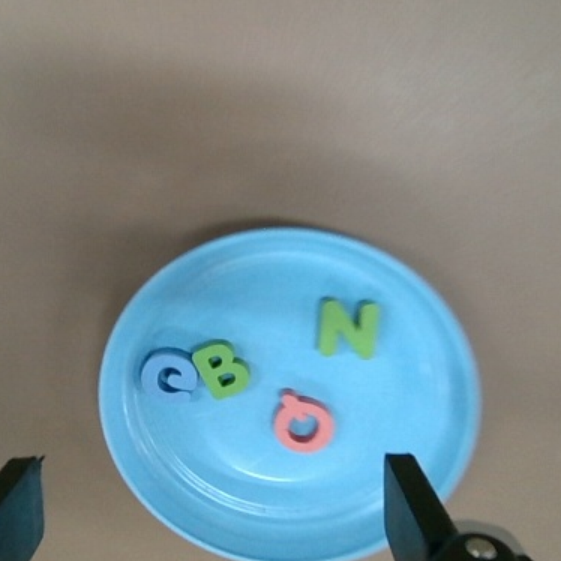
the blue plate at (413, 402) less than 12 centimeters from the end effector fingertips
Write 1 for yes and 0 for no.
=> 0
